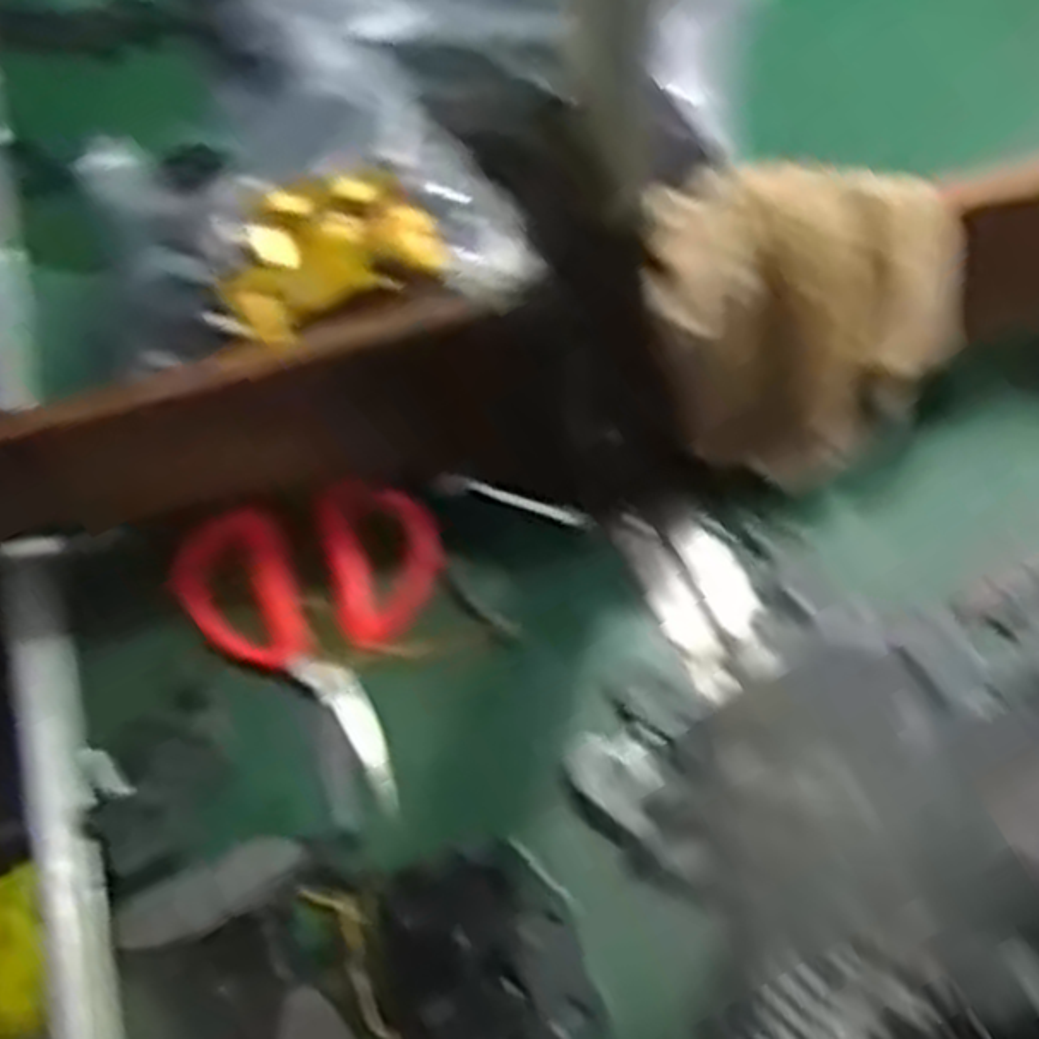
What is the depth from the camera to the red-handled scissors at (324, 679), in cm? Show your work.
Edge pixels: (383, 487), (383, 815)
Physical size across the line of sight ≈ 14.5 cm
Size in pixels = 815 − 487 = 328 px
Focal length ≈ 1340 px
Depth = focal length × physical size ÷ size in pixels = 1340 × 14.5 ÷ 328 = 59.2 cm
